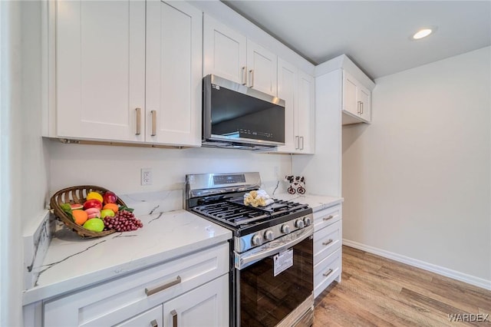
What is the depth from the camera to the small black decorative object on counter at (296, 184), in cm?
234.0
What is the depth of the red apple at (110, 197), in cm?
116.2
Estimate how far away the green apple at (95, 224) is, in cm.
95.8
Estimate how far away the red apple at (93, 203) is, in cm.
106.2
